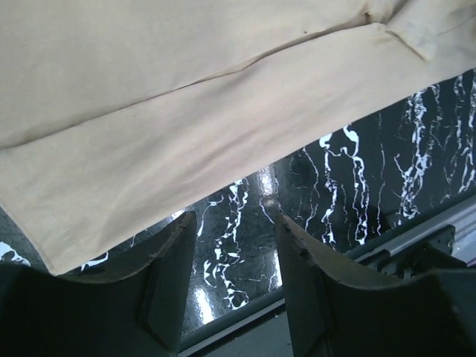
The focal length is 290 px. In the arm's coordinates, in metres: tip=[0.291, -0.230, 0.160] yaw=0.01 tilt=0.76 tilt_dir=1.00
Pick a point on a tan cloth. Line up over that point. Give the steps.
Tan cloth: pixel (83, 186)
Where the gripper would land: (165, 166)
Gap right in the image: about -0.071 m
Gap up in the image: about -0.012 m
Image right, in the arm's axes = (cos(yaw), sin(yaw)) = (cos(0.01), sin(0.01)) = (1.000, 0.010)
Image up, in the arm's axes = (-sin(yaw), cos(yaw)) = (-0.010, 1.000)
Move = gap right * image right + gap up * image up = -0.071 * (1.000, 0.010) + (-0.012) * (-0.010, 1.000) = (-0.071, -0.013) m
Goal = tip + move = (0.291, -0.230) + (-0.071, -0.013) = (0.220, -0.243) m
Length of the move = sqrt((-0.071)^2 + (-0.013)^2) = 0.072 m
Already lined up (within 0.02 m)? 0.072 >= 0.02, so no
